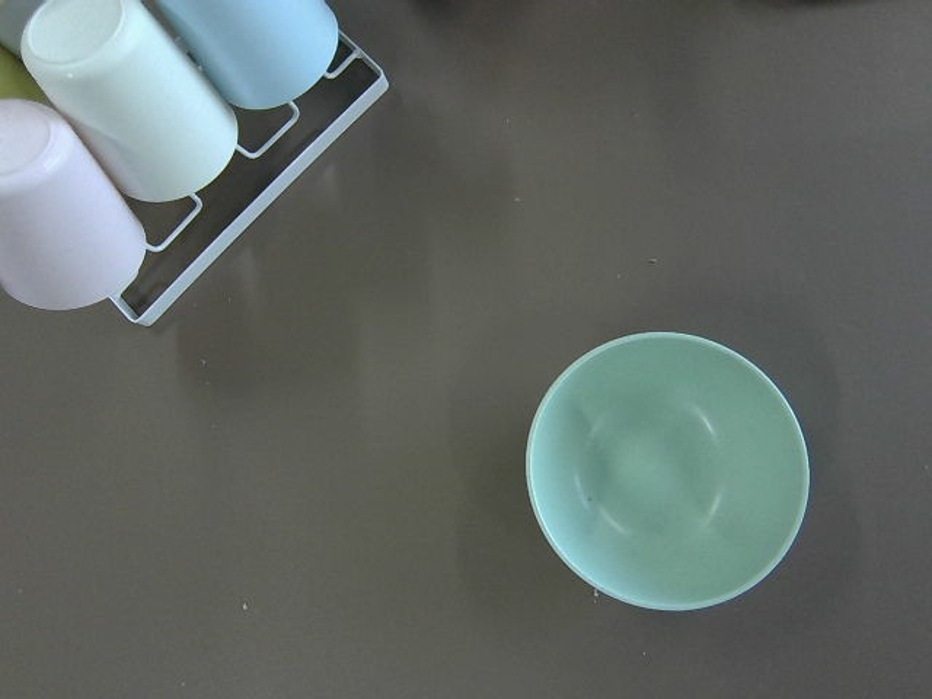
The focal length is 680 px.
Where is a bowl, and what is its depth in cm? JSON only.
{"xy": [667, 466], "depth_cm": 38.1}
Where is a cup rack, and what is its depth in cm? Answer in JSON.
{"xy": [267, 201], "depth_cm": 43.8}
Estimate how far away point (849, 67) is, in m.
0.402
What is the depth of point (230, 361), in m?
0.429
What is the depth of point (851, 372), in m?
0.379
